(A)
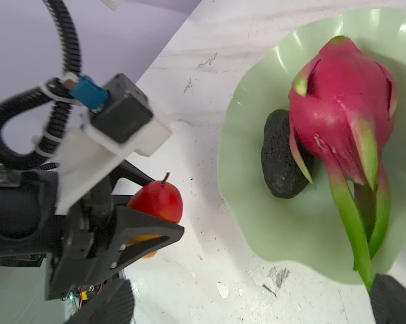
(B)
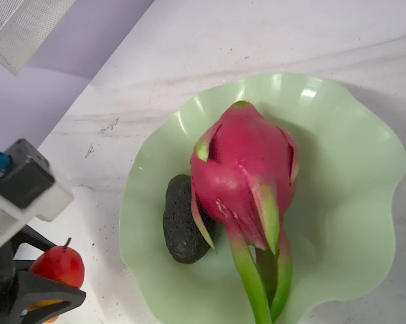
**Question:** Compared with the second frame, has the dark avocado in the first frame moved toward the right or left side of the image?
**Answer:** Right.

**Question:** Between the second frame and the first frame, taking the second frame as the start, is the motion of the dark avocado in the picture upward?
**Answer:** Yes.

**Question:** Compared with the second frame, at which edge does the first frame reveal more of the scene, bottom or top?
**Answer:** Bottom.

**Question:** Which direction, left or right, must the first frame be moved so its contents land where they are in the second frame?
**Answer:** Left.

